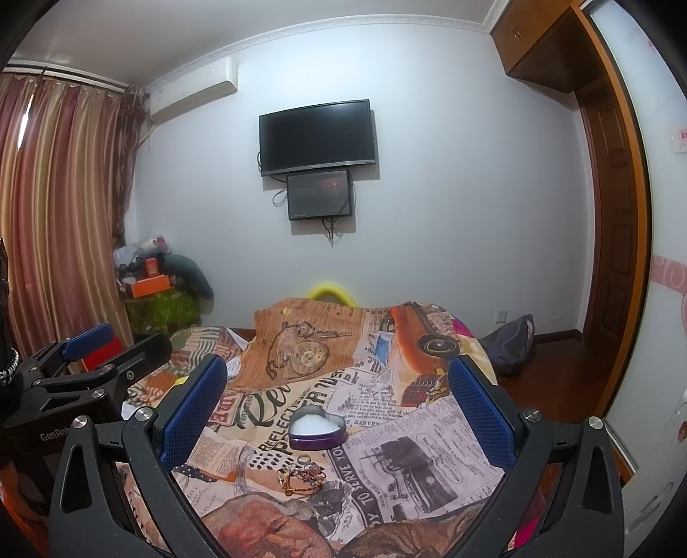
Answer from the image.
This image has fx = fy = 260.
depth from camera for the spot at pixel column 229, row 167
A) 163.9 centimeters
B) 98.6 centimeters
A) 163.9 centimeters
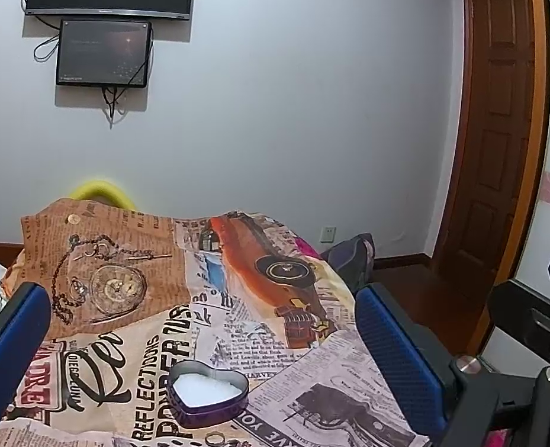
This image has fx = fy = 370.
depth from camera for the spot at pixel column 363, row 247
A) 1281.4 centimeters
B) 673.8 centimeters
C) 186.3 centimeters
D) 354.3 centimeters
C) 186.3 centimeters
